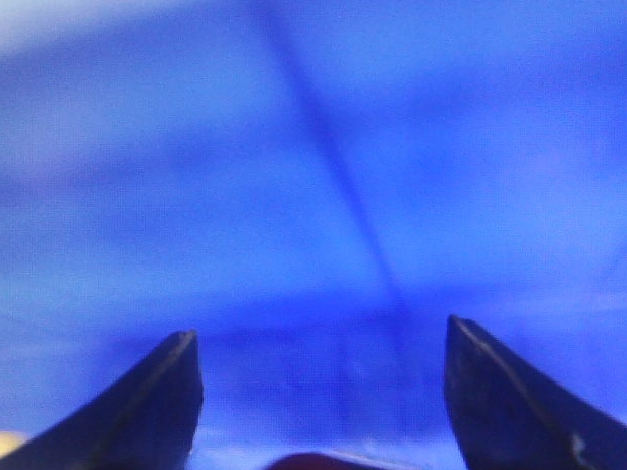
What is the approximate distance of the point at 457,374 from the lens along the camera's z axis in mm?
107

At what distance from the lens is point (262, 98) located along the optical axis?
0.281 feet

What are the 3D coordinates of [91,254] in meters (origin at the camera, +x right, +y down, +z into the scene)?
(-0.061, 0.005, 0.138)

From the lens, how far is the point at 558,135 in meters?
0.092

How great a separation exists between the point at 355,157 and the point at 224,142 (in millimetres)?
25

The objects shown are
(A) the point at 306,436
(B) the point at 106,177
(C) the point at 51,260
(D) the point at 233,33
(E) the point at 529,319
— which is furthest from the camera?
(A) the point at 306,436

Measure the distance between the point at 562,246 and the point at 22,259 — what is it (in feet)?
0.479

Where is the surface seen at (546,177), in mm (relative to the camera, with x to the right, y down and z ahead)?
(48, -12, 104)

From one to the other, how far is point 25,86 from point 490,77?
0.078 meters

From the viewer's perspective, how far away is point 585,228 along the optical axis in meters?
0.123

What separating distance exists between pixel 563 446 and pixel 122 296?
13.3 cm

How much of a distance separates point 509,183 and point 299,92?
0.050 m

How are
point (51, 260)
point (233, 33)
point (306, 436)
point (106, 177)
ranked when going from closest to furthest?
point (233, 33) < point (106, 177) < point (51, 260) < point (306, 436)

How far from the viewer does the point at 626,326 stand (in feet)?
0.534

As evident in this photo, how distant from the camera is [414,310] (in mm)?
166

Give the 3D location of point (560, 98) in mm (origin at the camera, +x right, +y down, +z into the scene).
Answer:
(40, -22, 83)

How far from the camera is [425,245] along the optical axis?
13.0 centimetres

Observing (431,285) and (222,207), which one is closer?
(222,207)

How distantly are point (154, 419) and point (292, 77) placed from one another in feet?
0.207

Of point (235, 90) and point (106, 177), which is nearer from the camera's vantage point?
point (235, 90)

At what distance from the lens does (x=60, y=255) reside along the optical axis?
0.139 meters

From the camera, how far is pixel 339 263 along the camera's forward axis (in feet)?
0.458

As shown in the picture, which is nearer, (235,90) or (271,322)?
(235,90)
